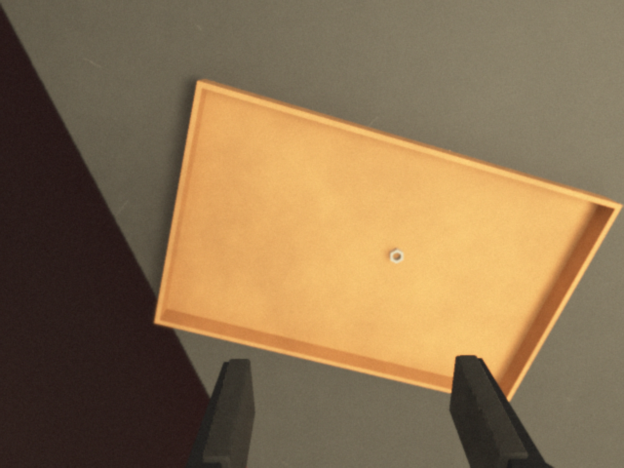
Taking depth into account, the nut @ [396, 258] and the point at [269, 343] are 12 centimeters apart.
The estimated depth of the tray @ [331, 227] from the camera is 33 centimeters.
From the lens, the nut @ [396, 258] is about 34 centimeters away.
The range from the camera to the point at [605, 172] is 32 centimeters.
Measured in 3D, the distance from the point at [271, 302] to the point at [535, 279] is 21 centimeters.
